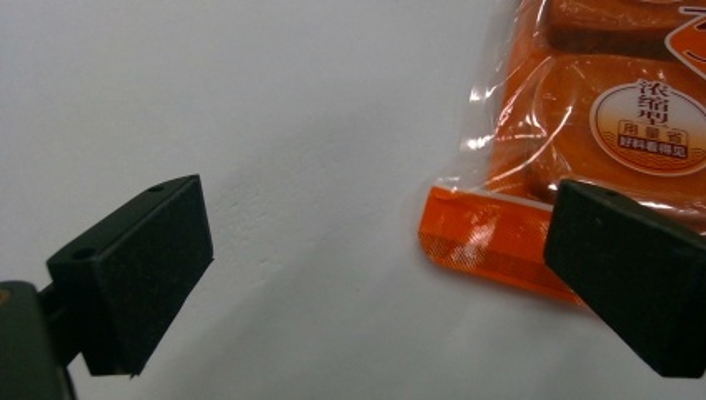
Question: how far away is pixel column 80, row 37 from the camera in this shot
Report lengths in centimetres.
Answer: The depth is 19.7 cm.

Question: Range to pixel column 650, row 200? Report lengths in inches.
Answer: About 4.0 in from the camera.

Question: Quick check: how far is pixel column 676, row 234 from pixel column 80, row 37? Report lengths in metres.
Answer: Around 0.264 m.

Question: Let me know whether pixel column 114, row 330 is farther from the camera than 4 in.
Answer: No

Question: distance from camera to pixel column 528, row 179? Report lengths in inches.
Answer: That's 4.6 in.

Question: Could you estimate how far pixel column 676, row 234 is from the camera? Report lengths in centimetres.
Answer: It's about 6.1 cm away.

